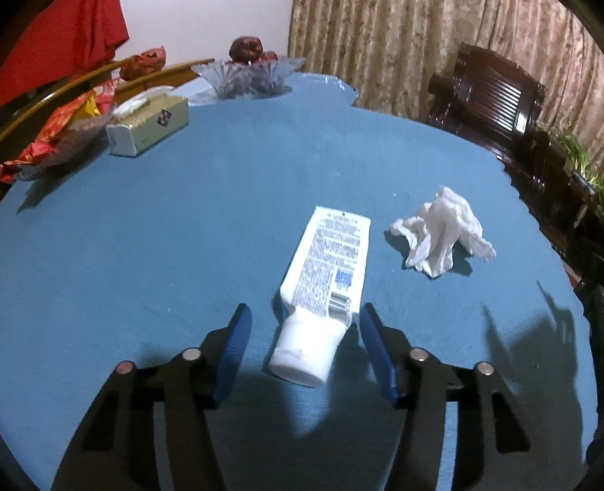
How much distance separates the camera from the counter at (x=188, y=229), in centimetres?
The camera sees the counter at (x=188, y=229) at a depth of 17.6cm.
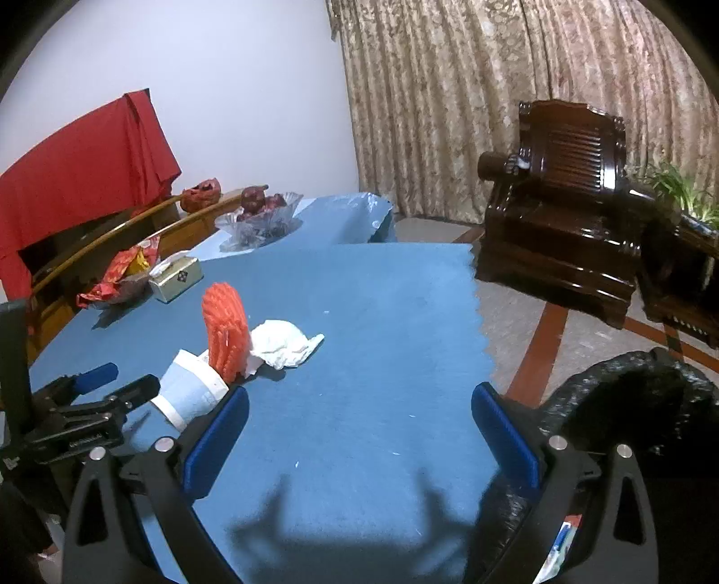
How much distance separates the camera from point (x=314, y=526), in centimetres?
The camera sees point (x=314, y=526) at a depth of 15.2cm.
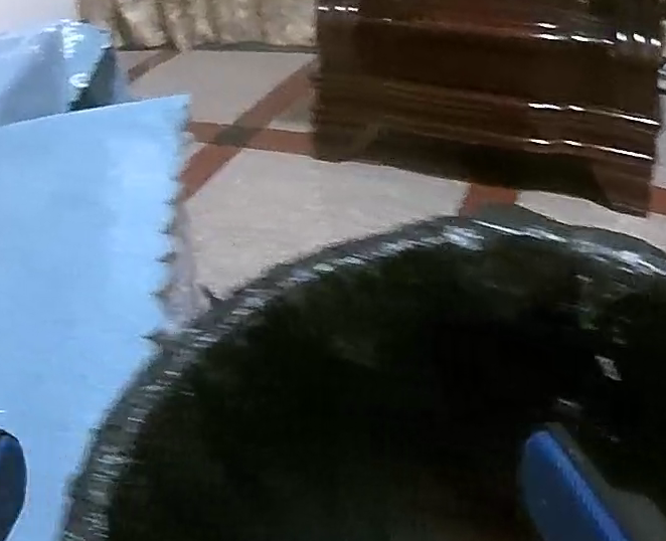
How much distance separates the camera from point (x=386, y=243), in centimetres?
The camera sees point (x=386, y=243) at a depth of 33.4cm.
